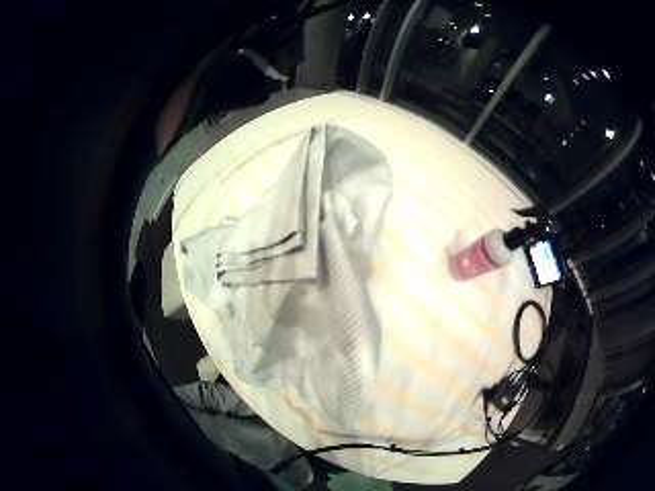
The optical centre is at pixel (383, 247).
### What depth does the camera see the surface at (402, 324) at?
About 24.4 centimeters.

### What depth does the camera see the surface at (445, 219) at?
About 34.6 centimeters.

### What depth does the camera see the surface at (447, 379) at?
About 22.1 centimeters.

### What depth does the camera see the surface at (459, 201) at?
About 38.3 centimeters.

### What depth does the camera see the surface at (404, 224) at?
About 31.6 centimeters.

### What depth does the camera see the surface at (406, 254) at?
About 29.2 centimeters.

